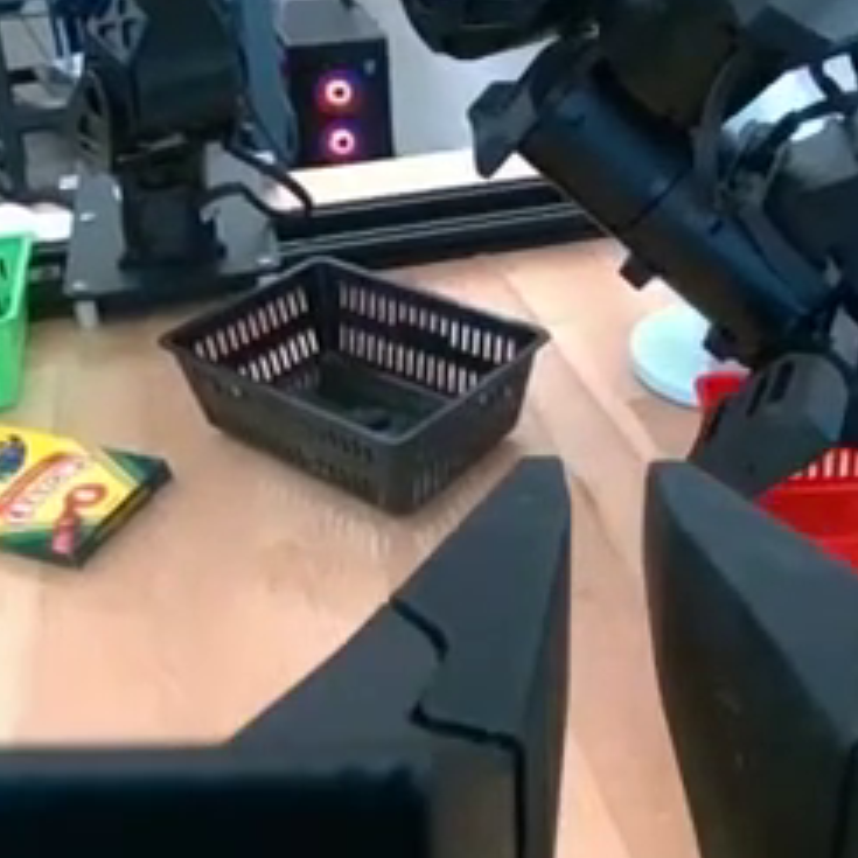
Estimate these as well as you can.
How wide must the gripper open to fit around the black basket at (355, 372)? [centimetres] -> Close to 16.6 centimetres.
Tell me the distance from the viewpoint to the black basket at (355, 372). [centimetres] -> 60.8 centimetres.
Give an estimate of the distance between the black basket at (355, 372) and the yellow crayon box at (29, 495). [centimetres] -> Somewhere around 17.4 centimetres.
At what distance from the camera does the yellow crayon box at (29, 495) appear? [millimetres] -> 505 millimetres from the camera.
